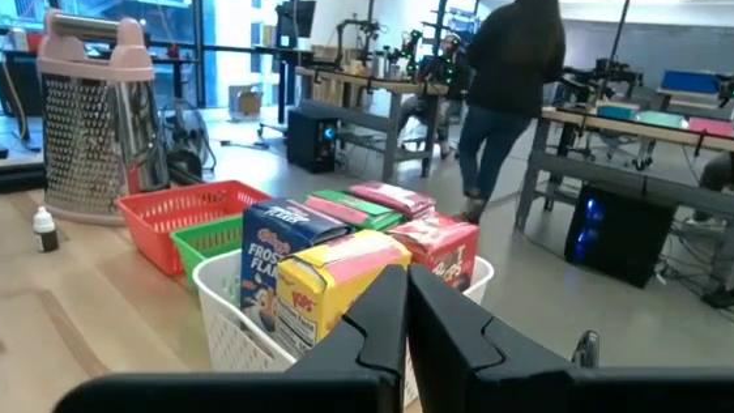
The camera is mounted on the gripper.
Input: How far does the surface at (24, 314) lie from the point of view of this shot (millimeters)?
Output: around 358 mm
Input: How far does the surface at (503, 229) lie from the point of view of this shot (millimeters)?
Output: around 2450 mm
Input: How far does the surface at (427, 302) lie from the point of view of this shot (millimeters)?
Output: around 82 mm
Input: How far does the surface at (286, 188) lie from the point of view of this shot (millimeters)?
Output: around 2618 mm
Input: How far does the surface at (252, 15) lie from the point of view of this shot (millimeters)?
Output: around 3732 mm
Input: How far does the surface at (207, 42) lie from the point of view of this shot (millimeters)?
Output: around 3609 mm
